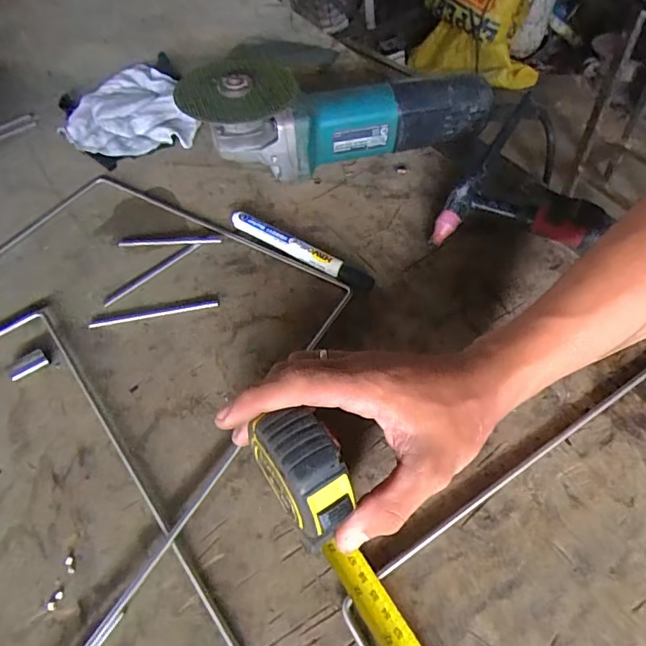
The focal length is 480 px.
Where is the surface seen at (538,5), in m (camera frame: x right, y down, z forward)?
(0.935, -1.376, 2.091)

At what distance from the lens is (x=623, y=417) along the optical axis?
31.4 cm

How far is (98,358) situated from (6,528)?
0.399 ft

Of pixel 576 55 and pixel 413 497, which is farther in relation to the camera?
pixel 576 55

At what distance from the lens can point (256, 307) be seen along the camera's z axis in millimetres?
382

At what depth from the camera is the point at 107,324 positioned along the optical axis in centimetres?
37.4

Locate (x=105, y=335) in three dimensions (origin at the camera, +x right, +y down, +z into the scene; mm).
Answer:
(-167, 10, 370)

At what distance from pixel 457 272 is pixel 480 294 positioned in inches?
1.09

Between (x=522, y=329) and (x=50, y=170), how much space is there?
18.96 inches

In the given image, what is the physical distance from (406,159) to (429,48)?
5.720ft

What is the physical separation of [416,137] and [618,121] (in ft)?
5.985

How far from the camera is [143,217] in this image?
45.0 centimetres

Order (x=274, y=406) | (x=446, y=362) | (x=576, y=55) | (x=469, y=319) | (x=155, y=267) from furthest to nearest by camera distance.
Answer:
(x=576, y=55) > (x=155, y=267) > (x=469, y=319) > (x=446, y=362) > (x=274, y=406)

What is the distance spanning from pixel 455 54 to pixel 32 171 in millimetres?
1873

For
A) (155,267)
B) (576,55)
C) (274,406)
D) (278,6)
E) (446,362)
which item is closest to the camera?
(274,406)

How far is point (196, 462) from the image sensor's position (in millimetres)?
310

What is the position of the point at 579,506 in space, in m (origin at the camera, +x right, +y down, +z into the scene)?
(0.149, 0.107, 0.281)

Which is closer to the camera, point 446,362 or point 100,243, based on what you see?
point 446,362

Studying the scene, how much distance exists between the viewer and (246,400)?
249mm

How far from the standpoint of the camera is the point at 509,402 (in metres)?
0.277

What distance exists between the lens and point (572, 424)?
1.022ft

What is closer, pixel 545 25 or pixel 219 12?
pixel 219 12

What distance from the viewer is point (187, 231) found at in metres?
0.438
